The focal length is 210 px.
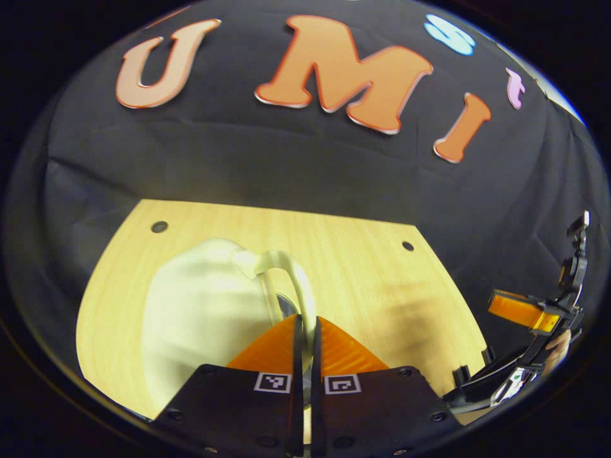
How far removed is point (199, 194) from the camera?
57.5 centimetres

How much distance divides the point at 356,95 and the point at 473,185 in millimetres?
595

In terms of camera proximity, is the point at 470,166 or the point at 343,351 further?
the point at 470,166

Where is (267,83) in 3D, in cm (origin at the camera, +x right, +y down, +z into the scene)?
(-8.5, -36.5, 33.5)

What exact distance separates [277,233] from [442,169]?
0.59 m

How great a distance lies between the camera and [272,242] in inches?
21.77

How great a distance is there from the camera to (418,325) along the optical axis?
0.41 m

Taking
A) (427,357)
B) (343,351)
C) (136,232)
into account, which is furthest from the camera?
(136,232)

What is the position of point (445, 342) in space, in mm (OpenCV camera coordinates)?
(373, 341, 363)

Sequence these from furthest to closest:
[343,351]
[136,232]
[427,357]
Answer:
1. [136,232]
2. [427,357]
3. [343,351]

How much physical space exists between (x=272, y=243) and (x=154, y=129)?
51.1 cm

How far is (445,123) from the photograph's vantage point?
405 mm

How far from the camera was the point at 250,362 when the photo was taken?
0.08 meters

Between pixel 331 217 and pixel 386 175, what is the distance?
9.46 inches

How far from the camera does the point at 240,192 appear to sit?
0.59 metres

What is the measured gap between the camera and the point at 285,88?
344 mm

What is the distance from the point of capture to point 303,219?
0.66m

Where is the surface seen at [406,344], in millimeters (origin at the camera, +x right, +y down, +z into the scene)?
(236, 306, 361)

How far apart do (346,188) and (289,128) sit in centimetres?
25.9

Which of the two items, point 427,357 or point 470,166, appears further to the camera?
point 470,166

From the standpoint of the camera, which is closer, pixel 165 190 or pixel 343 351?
pixel 343 351

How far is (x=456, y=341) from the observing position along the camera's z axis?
36.4 centimetres

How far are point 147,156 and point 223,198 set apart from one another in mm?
300
